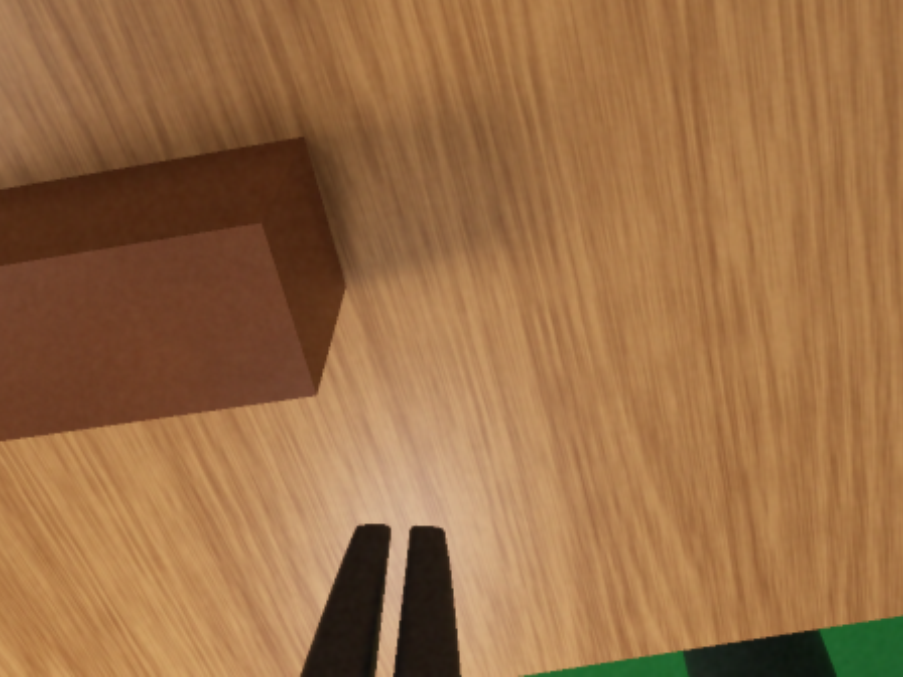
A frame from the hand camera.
Straight-line distance, gripper fingertips to the block at pixel column 81, row 303?
=> 0.096 metres
Straight-line distance, gripper fingertips to the point at column 182, row 303?
=> 0.080 metres
Straight-line distance, gripper fingertips to the point at column 500, row 43?
=> 0.127 metres
Straight-line distance, gripper fingertips to the point at column 514, row 273?
=> 0.116 metres
